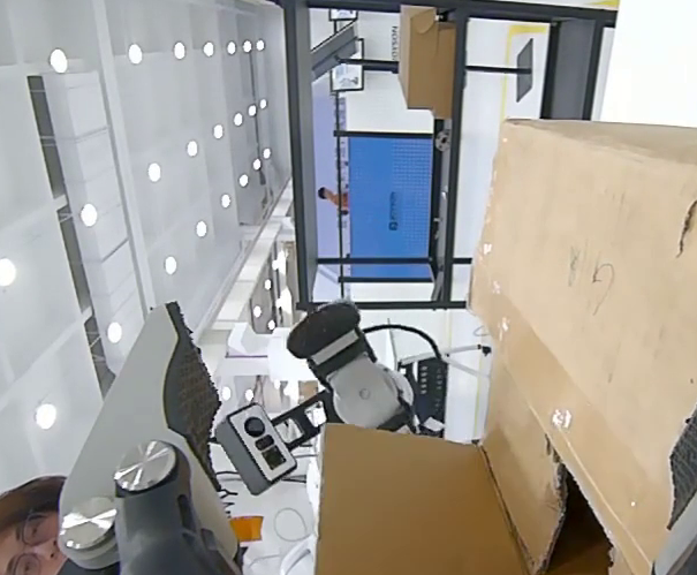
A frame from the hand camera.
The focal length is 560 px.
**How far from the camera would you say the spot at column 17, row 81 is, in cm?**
483.3 centimeters

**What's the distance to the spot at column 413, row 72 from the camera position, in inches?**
51.1 inches

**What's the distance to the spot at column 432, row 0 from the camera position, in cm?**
123.1 centimeters

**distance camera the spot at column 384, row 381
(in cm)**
44.5 centimeters

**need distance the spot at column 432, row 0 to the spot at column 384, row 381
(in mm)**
1081 millimeters

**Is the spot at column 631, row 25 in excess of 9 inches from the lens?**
Yep

